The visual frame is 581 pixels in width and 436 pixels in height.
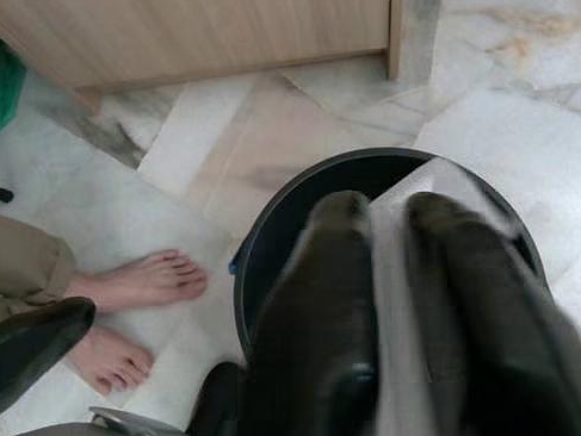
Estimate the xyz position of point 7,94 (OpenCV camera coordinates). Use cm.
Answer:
(-54.7, -23.9, 95.2)

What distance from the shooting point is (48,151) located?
920mm

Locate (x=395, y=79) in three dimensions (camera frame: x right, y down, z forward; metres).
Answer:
(0.184, -0.245, 0.839)

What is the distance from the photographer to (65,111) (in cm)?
93.8

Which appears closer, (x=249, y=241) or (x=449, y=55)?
(x=249, y=241)

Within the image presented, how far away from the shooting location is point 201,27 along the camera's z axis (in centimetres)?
70.2

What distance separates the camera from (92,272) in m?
0.832

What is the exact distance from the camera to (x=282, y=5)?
2.159 feet

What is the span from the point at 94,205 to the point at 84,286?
0.574ft

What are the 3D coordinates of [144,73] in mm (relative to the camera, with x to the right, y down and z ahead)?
(-244, -242, 811)

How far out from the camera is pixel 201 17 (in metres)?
0.679

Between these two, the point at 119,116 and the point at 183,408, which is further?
the point at 119,116

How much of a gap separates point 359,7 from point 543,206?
0.413 m

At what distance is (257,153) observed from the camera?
84.2 centimetres

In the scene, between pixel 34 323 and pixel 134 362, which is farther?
pixel 134 362

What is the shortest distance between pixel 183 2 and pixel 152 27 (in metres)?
0.076

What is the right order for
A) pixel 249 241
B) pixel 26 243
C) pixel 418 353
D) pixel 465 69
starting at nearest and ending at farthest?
pixel 418 353 → pixel 249 241 → pixel 26 243 → pixel 465 69

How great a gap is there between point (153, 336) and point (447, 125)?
0.592 meters

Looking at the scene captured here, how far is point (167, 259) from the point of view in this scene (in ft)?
2.620

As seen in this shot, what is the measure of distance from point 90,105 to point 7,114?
0.186 metres

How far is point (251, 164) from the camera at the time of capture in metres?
0.837

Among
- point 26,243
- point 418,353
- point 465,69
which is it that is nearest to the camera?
point 418,353

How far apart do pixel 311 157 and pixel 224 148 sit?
157 mm
